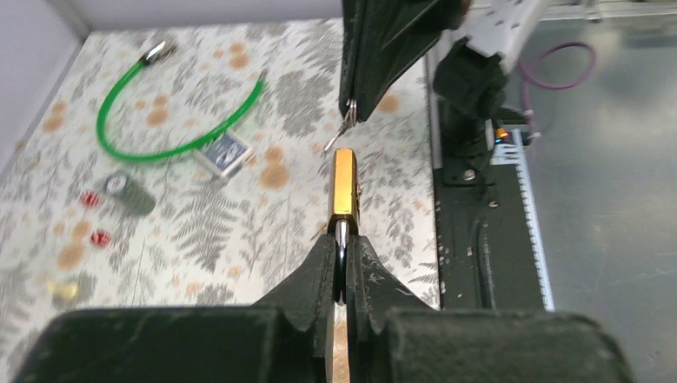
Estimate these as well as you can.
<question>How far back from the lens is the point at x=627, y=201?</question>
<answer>48.1 centimetres</answer>
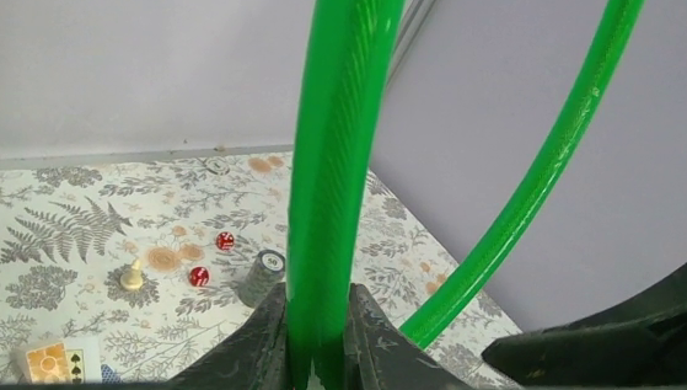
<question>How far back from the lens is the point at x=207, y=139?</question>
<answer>86.4 centimetres</answer>
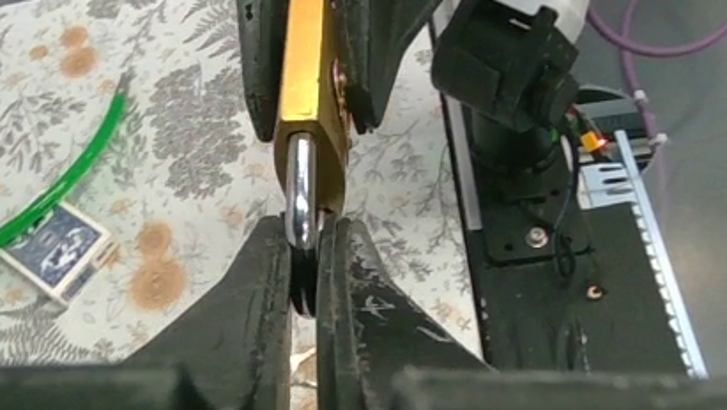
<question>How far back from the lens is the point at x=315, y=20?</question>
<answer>13.9 centimetres</answer>
